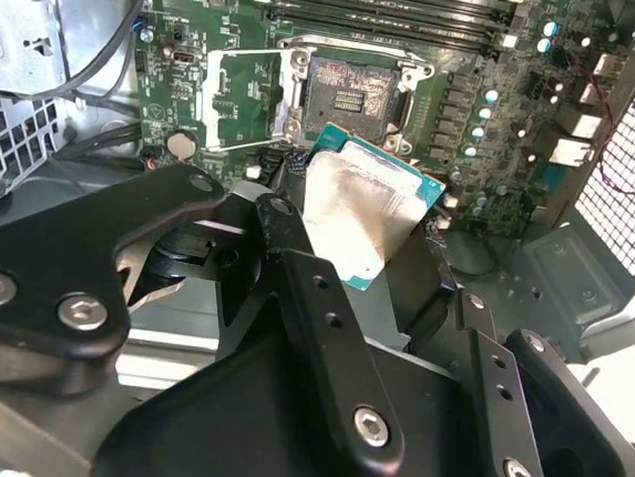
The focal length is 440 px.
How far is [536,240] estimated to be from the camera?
0.997 ft

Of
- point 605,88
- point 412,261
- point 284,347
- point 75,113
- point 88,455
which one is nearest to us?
point 88,455

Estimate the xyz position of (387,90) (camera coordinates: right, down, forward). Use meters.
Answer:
(0.046, -0.098, 0.290)

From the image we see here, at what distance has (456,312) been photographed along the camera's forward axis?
0.112m

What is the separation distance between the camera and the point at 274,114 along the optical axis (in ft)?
1.005

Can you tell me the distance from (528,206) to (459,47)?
5.10 inches

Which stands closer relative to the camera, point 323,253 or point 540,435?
point 540,435

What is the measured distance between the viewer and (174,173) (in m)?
0.102

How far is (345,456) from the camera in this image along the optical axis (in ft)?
0.187

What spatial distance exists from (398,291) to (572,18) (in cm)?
23.3

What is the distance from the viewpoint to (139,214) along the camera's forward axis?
85 mm

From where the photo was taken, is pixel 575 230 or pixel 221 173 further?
pixel 221 173

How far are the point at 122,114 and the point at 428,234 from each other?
27.1 cm

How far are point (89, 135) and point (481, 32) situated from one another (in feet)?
0.953

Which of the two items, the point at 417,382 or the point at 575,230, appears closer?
the point at 417,382

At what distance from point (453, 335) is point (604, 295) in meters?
0.188

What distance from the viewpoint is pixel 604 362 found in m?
0.228

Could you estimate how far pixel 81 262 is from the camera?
2.70 inches

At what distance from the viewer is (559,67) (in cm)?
27.7

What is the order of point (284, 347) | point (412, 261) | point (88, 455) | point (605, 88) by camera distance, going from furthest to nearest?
point (605, 88)
point (412, 261)
point (284, 347)
point (88, 455)

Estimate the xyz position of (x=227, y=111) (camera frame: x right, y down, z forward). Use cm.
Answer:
(-6.2, -8.8, 30.6)

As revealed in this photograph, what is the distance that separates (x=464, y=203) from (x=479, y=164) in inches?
1.32

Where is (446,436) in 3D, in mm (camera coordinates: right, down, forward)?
(22, 34, 74)
